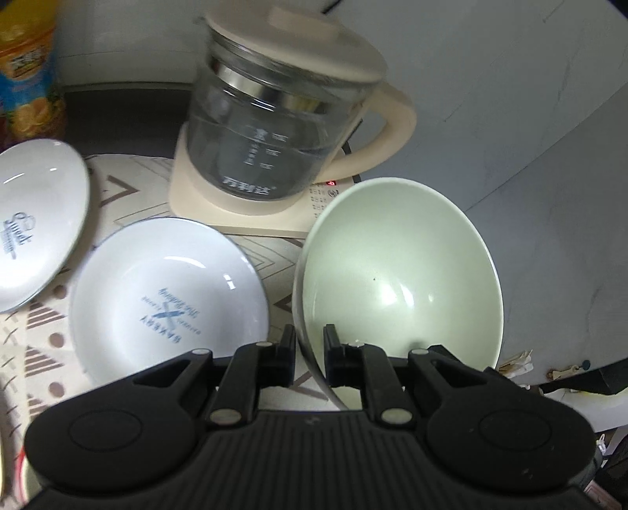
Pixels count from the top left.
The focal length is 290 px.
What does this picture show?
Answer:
A black gripper reaches over a counter with dishes, an electric kettle and a bottle, and it is at the edge of a tilted bowl.
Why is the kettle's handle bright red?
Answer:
The kettle's handle isn't red; it is beige.
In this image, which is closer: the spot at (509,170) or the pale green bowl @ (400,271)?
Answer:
pale green bowl @ (400,271)
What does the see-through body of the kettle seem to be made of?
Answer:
It looks like glass.
